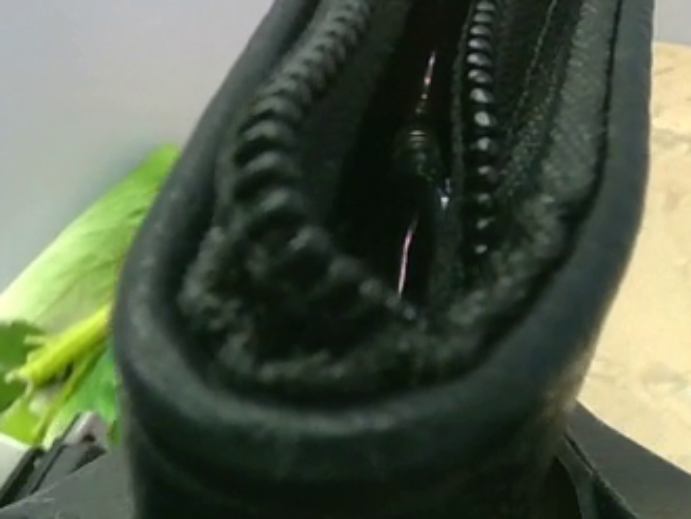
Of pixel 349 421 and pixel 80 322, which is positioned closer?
pixel 349 421

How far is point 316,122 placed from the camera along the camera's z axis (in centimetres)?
6.9

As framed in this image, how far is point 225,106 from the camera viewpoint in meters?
0.065

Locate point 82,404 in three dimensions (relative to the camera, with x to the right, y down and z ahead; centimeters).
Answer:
(-18.7, 10.4, 60.1)

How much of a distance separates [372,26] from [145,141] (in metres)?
0.778

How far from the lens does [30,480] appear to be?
0.251m

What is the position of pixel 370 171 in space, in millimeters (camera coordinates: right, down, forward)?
(2, -8, 80)

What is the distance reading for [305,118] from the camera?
0.067 metres

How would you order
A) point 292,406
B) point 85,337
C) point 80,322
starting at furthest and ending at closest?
point 80,322, point 85,337, point 292,406

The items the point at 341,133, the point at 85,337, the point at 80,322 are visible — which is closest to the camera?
the point at 341,133

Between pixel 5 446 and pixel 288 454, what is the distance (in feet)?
0.729

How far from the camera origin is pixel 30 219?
77.3 cm

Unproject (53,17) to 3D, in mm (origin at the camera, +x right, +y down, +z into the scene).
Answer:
(-252, -209, 733)

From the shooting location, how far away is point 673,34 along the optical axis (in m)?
0.822

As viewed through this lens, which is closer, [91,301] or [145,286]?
[145,286]

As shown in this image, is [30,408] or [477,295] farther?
[30,408]

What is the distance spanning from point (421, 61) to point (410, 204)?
16mm

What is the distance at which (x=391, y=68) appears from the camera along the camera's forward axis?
8.2cm

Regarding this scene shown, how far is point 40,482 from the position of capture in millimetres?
247

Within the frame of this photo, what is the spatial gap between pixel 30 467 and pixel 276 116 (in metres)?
0.225

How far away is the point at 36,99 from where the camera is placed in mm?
744

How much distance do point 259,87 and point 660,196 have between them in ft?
2.272
